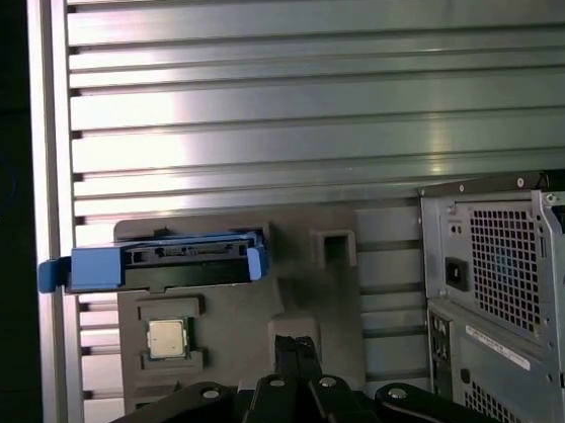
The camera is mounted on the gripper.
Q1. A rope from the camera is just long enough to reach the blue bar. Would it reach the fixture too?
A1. no

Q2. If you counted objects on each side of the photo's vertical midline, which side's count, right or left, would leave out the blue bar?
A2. right

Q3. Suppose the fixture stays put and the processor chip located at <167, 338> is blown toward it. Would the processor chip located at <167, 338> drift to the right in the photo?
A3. yes

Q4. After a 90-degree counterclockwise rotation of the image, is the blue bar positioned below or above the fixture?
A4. below

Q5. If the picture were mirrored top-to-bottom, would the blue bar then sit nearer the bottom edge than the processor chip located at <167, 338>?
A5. yes

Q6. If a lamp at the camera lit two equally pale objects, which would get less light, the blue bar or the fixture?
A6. the fixture

